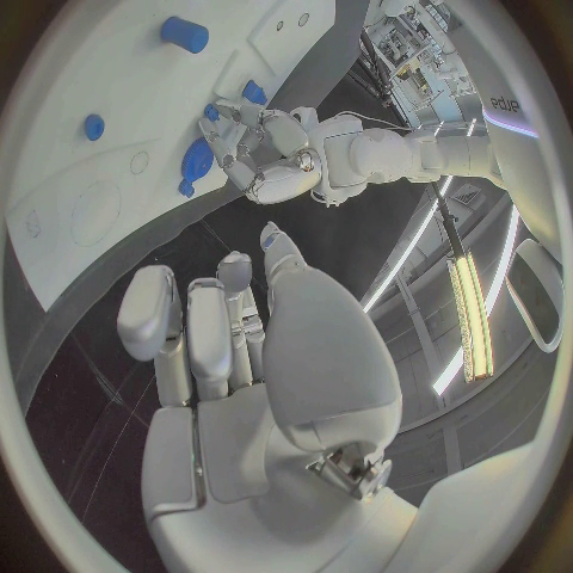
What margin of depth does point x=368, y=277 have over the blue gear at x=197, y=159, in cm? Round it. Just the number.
95
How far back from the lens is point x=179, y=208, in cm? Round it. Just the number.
25
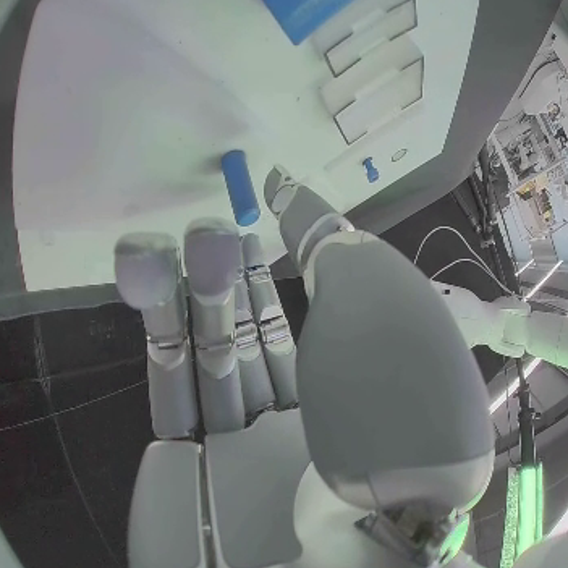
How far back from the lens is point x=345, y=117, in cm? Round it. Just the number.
12
